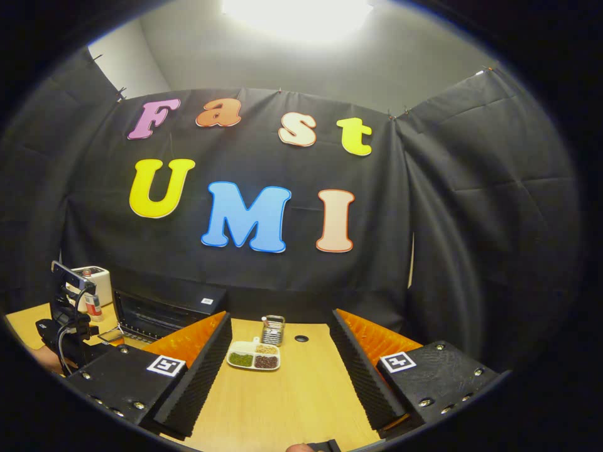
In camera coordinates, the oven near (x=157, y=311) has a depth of 463 mm.
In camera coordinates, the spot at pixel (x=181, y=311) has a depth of 411 mm.
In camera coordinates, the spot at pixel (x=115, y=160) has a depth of 709 mm.
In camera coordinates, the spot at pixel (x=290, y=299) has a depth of 801 mm.
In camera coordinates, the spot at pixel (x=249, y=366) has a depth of 412 mm.
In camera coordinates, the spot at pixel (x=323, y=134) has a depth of 929 mm.
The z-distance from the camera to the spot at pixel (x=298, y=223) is 838 mm.
